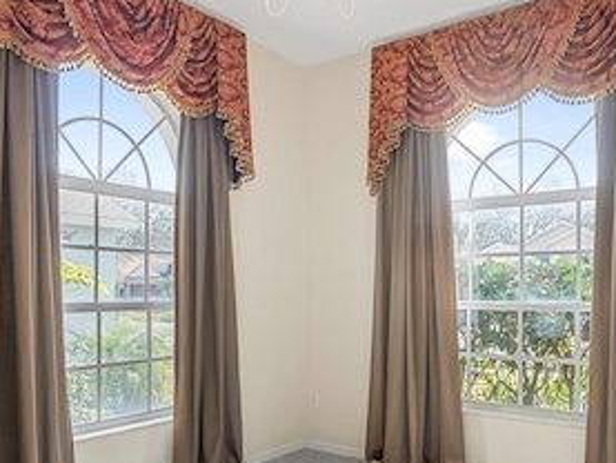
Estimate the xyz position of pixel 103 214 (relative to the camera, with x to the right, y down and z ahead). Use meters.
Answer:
(-1.10, -0.07, 3.33)

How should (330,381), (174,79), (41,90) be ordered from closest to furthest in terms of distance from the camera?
(41,90), (174,79), (330,381)

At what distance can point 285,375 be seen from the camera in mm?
4219

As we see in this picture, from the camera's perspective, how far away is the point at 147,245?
11.7 ft

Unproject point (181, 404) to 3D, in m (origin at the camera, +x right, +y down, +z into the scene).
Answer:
(-0.70, 0.97, 3.32)

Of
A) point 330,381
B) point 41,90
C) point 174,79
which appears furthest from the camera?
point 330,381

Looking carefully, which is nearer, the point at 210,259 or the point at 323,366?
the point at 210,259

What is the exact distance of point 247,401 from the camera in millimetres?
3915

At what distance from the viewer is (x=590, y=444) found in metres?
3.06

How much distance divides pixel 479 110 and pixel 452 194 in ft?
1.74

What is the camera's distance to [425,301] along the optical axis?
372 cm

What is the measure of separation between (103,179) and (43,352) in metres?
1.02

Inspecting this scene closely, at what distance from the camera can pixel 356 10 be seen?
12.0 feet

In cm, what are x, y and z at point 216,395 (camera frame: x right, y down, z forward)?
(-53, 97, 350)

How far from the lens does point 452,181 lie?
3.90 m

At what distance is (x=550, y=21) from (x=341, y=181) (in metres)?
1.62

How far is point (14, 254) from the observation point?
8.58ft

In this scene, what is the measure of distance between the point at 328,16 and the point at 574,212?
6.01 feet

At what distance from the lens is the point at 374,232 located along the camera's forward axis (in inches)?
162

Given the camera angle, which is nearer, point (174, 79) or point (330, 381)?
point (174, 79)

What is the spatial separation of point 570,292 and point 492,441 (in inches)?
39.0

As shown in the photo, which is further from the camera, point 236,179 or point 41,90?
point 236,179

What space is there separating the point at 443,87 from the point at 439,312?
4.48ft
